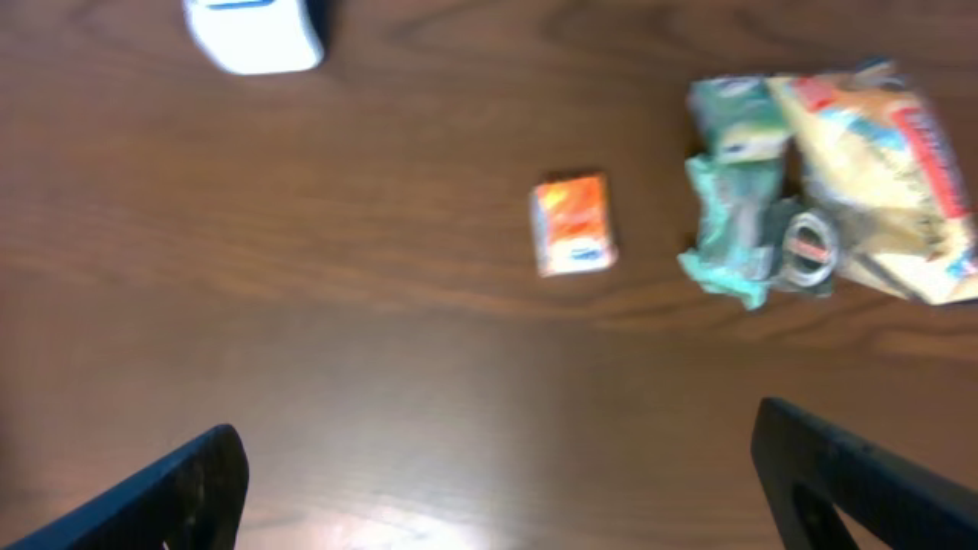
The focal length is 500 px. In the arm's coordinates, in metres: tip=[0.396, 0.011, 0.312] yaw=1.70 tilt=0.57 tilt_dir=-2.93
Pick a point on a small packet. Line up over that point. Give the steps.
Small packet: pixel (569, 200)
Where the gripper would land: (507, 369)
Offset right in the image ~ 0.049 m
Offset up in the image ~ 0.134 m
Image right, in the arm's axes = (cos(yaw), sin(yaw)) = (cos(1.70), sin(1.70)) = (-0.129, 0.992)
Image up, in the arm's axes = (-sin(yaw), cos(yaw)) = (-0.992, -0.129)
Move = offset right * image right + offset up * image up = 0.049 * (-0.129, 0.992) + 0.134 * (-0.992, -0.129) = (-0.139, 0.031) m
Target = tip + move = (0.396, 0.011) + (-0.139, 0.031) = (0.257, 0.042) m
Length of the move = sqrt((-0.139)**2 + 0.031**2) = 0.142 m
Already lined up (within 0.02 m)? 0.142 >= 0.02, so no
